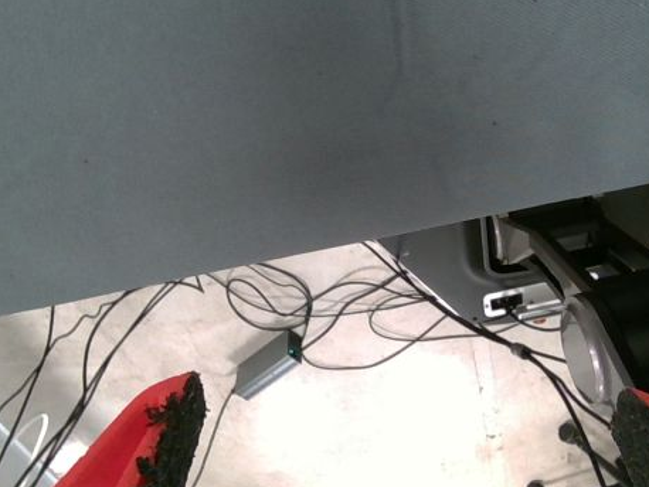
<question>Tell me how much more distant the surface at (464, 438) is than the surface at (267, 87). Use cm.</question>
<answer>149.6</answer>
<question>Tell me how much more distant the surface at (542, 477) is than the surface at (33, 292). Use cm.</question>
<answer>158.2</answer>
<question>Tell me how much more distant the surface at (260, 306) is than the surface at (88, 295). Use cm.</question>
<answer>114.4</answer>
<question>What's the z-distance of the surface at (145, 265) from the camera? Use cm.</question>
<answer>24.2</answer>
